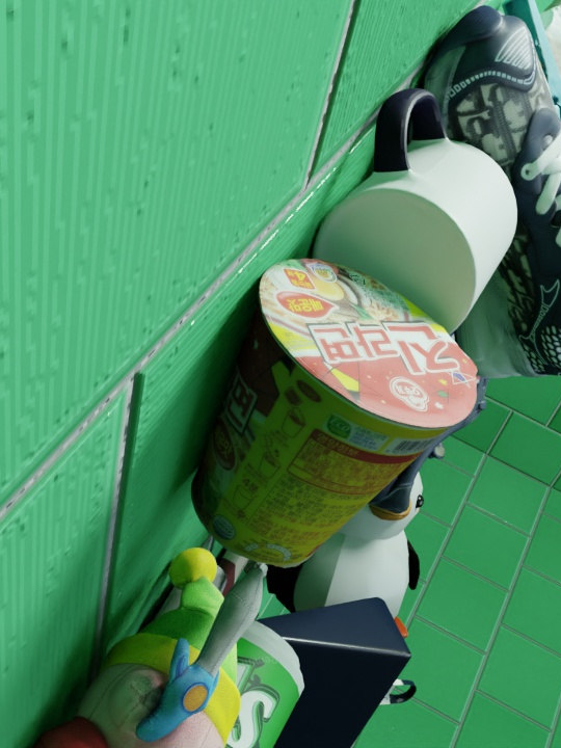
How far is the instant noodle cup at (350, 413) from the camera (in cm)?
41.5
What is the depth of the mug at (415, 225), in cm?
46.6
